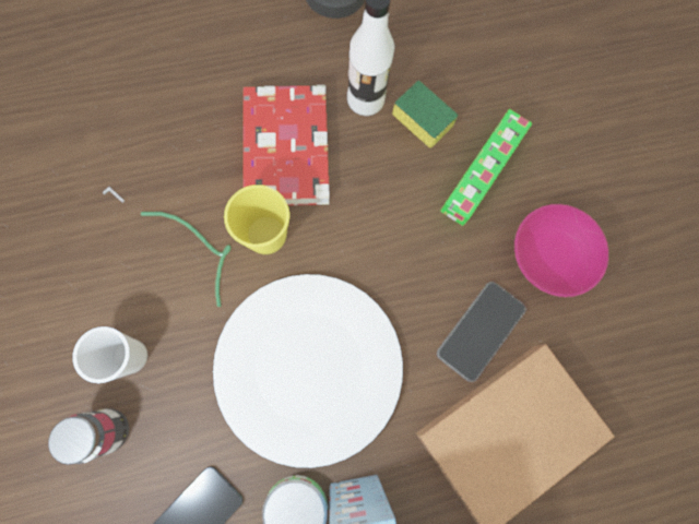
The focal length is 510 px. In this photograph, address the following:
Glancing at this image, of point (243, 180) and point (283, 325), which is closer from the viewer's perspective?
point (283, 325)

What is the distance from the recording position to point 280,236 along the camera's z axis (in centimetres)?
68.4

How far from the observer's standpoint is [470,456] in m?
0.690

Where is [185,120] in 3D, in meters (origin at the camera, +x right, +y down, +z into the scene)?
(-0.263, -0.227, 0.821)

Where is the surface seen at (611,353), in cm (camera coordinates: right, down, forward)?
(39.1, 13.6, 76.6)

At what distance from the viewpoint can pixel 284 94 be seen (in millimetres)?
803

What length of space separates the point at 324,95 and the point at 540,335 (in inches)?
19.49

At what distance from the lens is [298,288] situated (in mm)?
758

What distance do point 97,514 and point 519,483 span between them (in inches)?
22.55

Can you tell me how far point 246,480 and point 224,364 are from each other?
16.4cm

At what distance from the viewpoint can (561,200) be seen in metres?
0.813

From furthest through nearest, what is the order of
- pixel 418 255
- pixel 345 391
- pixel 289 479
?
1. pixel 418 255
2. pixel 345 391
3. pixel 289 479

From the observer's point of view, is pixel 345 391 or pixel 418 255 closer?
pixel 345 391

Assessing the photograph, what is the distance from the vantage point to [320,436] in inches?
28.32

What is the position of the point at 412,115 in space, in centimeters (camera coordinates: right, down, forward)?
(9.7, -22.7, 79.3)

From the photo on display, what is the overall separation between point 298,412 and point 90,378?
27.6 centimetres

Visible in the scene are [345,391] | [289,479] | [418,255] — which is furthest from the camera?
[418,255]

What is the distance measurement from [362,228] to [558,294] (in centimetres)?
30.4

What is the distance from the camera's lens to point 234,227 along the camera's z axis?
0.713m

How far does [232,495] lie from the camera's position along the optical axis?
0.701 meters

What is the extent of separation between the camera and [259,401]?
0.730 meters

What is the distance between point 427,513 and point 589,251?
1.479 ft
